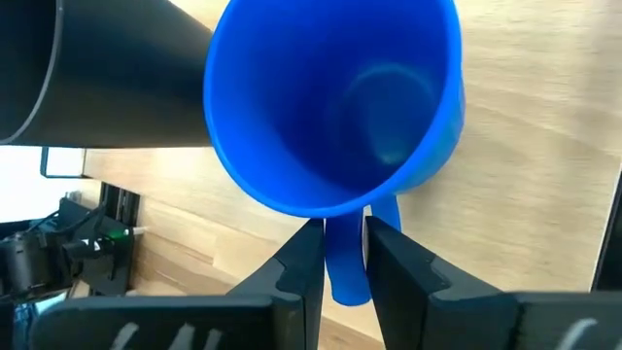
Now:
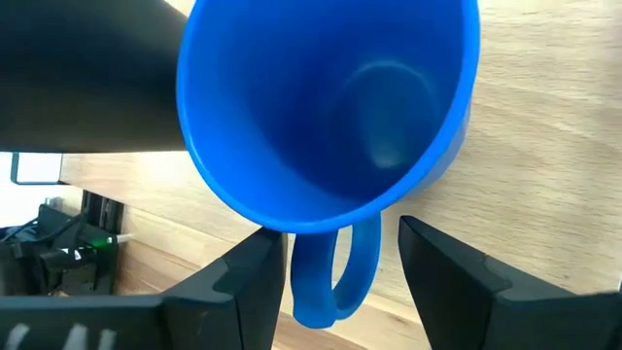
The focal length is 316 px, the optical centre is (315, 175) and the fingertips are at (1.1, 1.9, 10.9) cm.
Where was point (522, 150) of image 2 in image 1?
[510, 147]
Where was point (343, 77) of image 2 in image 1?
[347, 81]
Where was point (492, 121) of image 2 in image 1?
[483, 120]
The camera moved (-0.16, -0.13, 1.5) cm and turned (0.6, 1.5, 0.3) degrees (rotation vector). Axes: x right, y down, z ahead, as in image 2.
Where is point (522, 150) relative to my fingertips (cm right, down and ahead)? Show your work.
In image 1: (510, 147)
Lens distortion: small
Without the rotation = (510, 147) rotated by (-0.6, -1.5, -0.3) degrees = (498, 150)
Disparity in x = 498 - 522 = -24 px
Pixels from centre = 498 - 315 = 183 px
Depth = (focal length * move right - pixels from centre * move ahead) / disparity = (316 * (-0.16) - 183 * 1.5) / (-24) = (-50.56 - 274.5) / (-24) = -325.06 / (-24) = 13.5 cm
Right of the camera = (x - centre x) * depth / focal length = (522 - 315) * 13.5 / 316 = 8.8 cm
Down from the camera = (y - centre y) * depth / focal length = (150 - 175) * 13.5 / 316 = -1.1 cm
Offset = (right, down, depth) - fingertips = (8.8, -1.1, 13.5) - (1.1, 1.9, 10.9) = (7.7, -3.0, 2.6) cm
Would closing now pinch that exact spot? no
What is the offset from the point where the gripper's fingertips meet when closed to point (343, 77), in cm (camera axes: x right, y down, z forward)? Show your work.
In image 1: (347, 81)
Lens distortion: small
Without the rotation = (347, 81) rotated by (-0.6, -1.5, -0.3) degrees = (338, 85)
Disparity in y = 85 - 77 = 8 px, too small to triangulate
Estimated depth: about 14.6 cm
Right of the camera = (x - centre x) * depth / focal length = (343 - 315) * 14.6 / 316 = 1.3 cm
Down from the camera = (y - centre y) * depth / focal length = (77 - 175) * 14.6 / 316 = -4.5 cm
Offset = (right, down, depth) - fingertips = (1.3, -4.5, 14.6) - (1.1, 1.9, 10.9) = (0.2, -6.4, 3.7) cm
Would closing now pinch that exact spot? no
